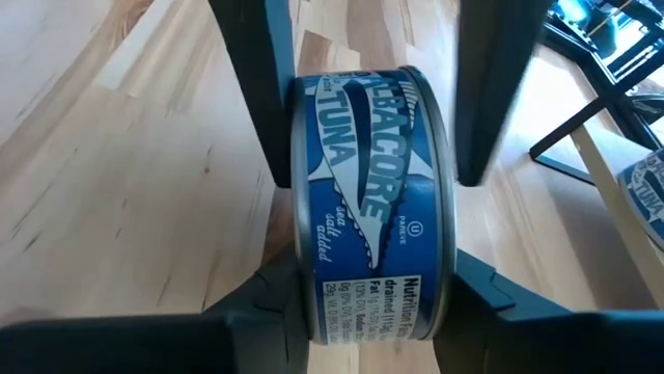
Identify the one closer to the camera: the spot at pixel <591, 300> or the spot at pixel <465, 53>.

The spot at pixel <465, 53>.

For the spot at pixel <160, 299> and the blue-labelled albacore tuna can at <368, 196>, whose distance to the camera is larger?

The spot at pixel <160, 299>.

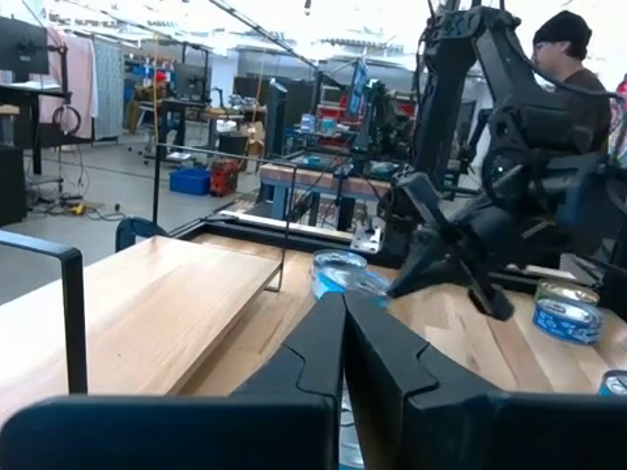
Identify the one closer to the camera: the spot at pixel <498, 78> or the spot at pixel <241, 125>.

The spot at pixel <498, 78>.

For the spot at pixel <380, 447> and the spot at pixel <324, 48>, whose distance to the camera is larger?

The spot at pixel <324, 48>.

